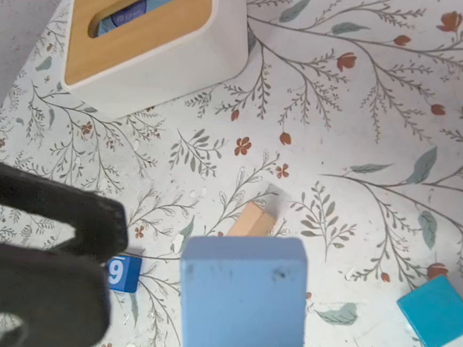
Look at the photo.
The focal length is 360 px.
Tell me the distance from the viewpoint to the teal cube at column 437, row 314. Report lengths in inches.
Around 7.6 inches.
What's the actual width across the teal cube at column 437, row 314 in inches?
Around 1.1 inches.
